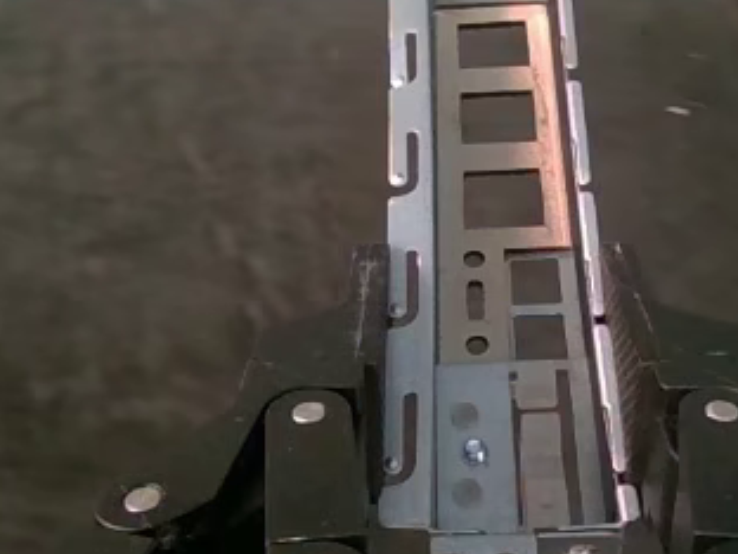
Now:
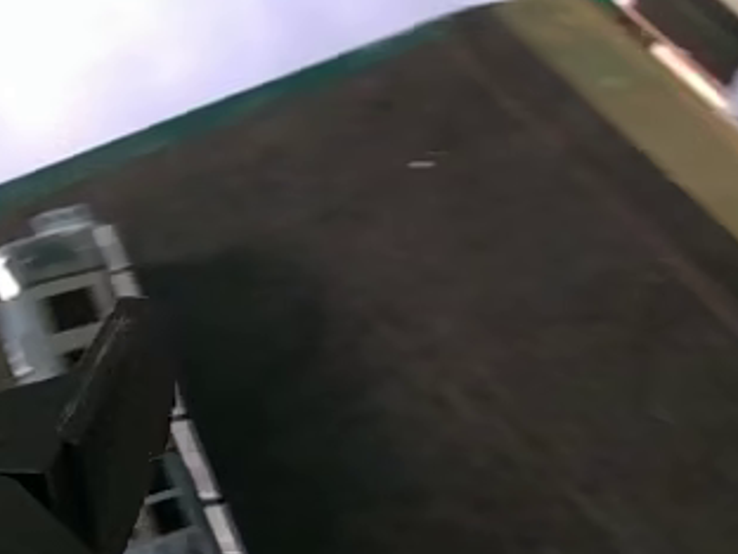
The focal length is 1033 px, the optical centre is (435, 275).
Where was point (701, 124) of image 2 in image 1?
out of view
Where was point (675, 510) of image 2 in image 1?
out of view
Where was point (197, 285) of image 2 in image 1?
hidden
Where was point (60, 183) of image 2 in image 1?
out of view
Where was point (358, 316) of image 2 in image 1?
hidden
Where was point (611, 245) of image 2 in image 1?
out of view
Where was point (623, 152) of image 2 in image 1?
out of view
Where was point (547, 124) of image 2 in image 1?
out of view
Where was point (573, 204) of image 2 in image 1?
out of view
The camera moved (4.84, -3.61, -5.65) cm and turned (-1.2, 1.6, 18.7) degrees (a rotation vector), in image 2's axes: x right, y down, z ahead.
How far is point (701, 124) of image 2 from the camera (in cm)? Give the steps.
Match in image 1: out of view, so can't triangulate
Depth by eye: about 39.1 cm
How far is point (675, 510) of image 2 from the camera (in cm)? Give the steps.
Match in image 1: out of view, so can't triangulate
Depth by eye: about 30.6 cm
